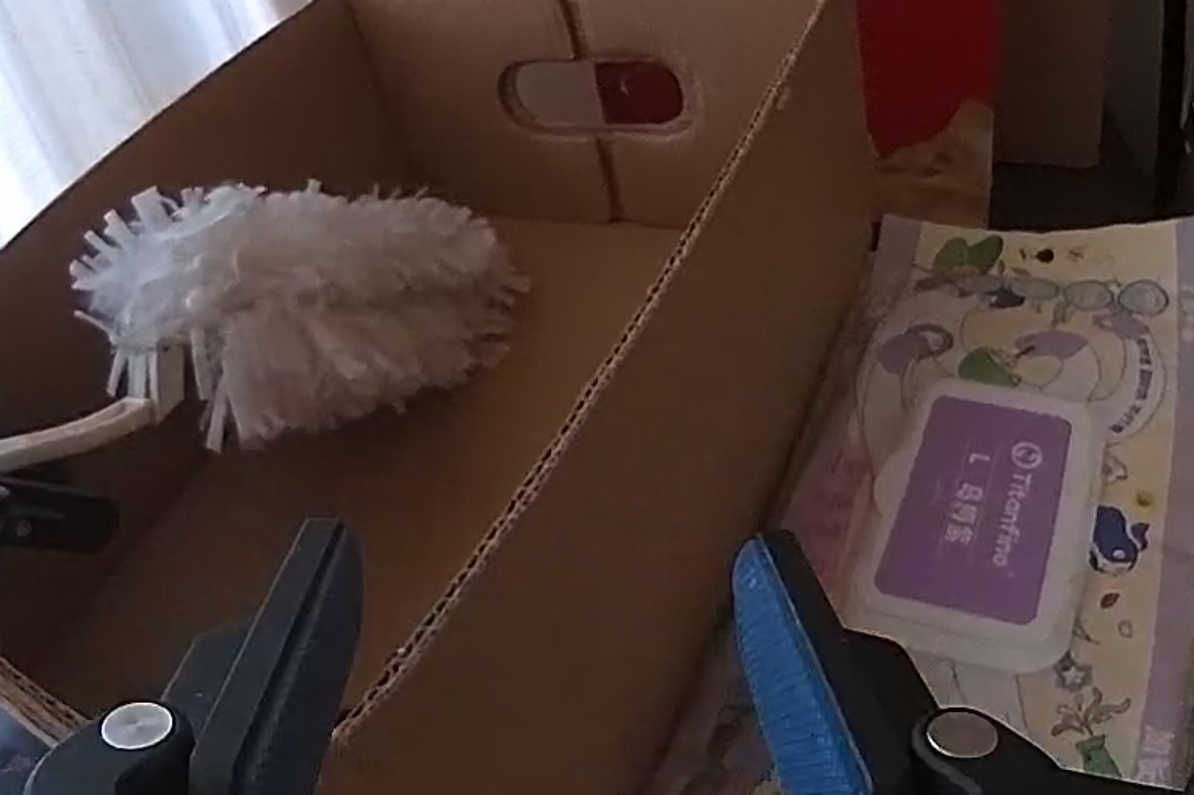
**Question:** Would a person facing the camera need to reach to their left to get the white fluffy duster?
**Answer:** no

**Question:** Starting from the centre of the picture, which direction leads away from the white fluffy duster, left or right?
**Answer:** right

